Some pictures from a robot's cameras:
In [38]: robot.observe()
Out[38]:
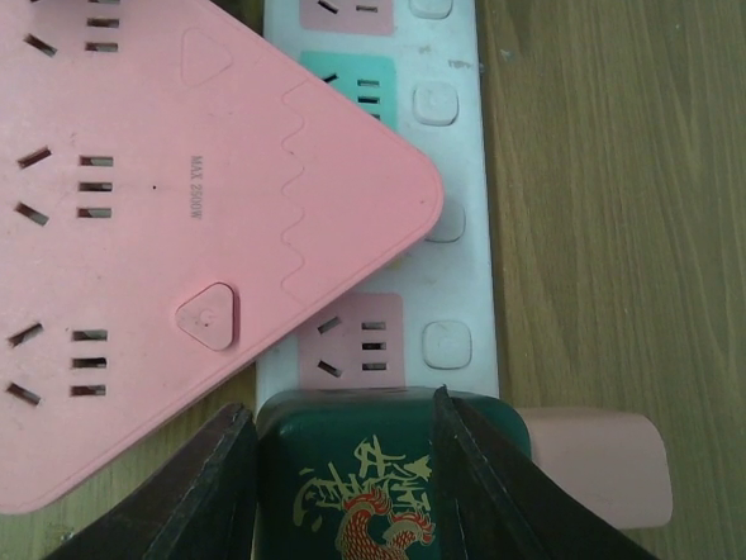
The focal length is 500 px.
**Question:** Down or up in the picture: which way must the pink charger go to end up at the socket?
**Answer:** Up.

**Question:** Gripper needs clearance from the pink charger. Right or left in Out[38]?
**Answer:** Right.

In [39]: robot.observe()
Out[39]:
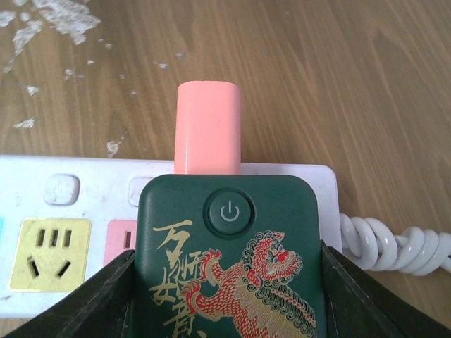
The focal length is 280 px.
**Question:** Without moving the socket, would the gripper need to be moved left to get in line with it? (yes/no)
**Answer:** Yes.

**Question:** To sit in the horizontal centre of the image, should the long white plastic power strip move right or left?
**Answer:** Right.

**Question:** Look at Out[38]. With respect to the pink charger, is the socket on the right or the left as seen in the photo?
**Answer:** Right.

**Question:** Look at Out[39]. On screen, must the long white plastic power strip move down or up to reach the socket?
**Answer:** Down.

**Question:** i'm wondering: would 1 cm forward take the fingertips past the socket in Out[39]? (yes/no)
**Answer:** No.

